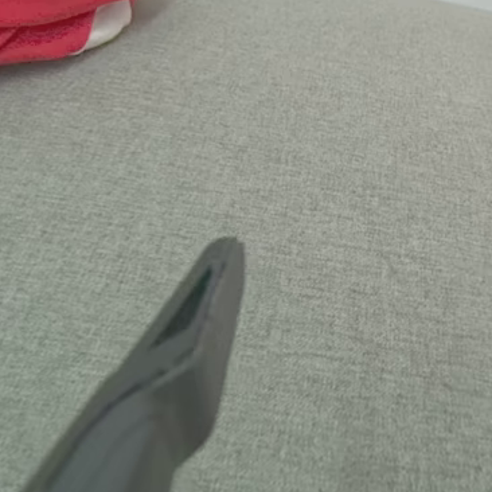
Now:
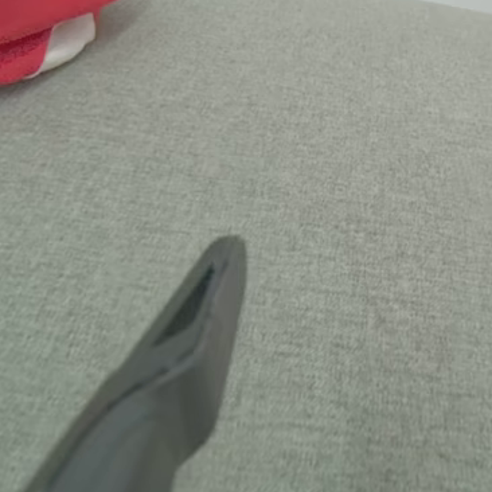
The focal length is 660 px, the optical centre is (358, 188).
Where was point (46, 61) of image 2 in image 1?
[89, 40]
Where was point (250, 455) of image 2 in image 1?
[279, 377]
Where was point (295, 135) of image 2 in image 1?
[315, 111]
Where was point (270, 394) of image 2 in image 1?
[296, 329]
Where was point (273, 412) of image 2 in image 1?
[298, 343]
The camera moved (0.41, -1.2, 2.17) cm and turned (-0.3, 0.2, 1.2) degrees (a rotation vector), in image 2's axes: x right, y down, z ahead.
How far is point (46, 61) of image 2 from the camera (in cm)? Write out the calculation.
Match in image 1: (89, 40)
Lens distortion: small
With the camera's turn undone = (89, 40) rotated by (0.3, -0.2, -1.2) degrees = (83, 42)
Parallax in x = 83 − 46 = 37 px
Pixels from centre = 83 − 358 = -275 px
Depth = (focal length × move right − pixels from centre × move ahead) / parallax = (660 × 0.41 − (-275) × 2.17) / 37 = (270.6 − (-596.75)) / 37 = 867.35 / 37 = 23.4 cm
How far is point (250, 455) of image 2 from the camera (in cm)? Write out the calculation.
Match in image 1: (279, 377)
Lens distortion: small
With the camera's turn undone = (279, 377) rotated by (0.3, -0.2, -1.2) degrees = (281, 375)
Parallax in y = 375 − 455 = -80 px
Pixels from centre = 375 − 188 = 187 px
Depth = (focal length × move down − pixels from centre × move ahead) / parallax = (660 × (-1.2) − 187 × 2.17) / (-80) = (-792 − 405.79) / (-80) = -1197.79 / (-80) = 15.0 cm
